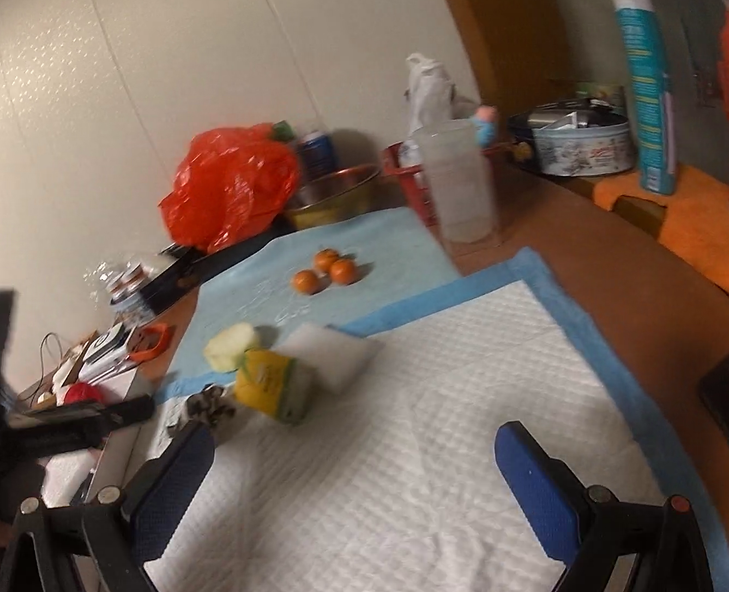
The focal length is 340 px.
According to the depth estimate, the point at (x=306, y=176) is 672 mm from the camera.
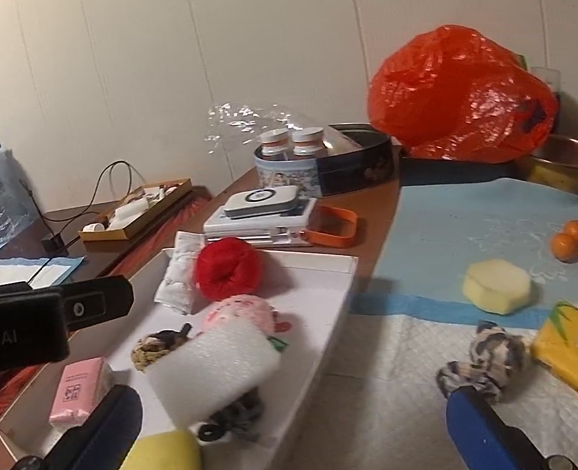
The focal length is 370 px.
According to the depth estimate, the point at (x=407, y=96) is 492 mm from the camera.
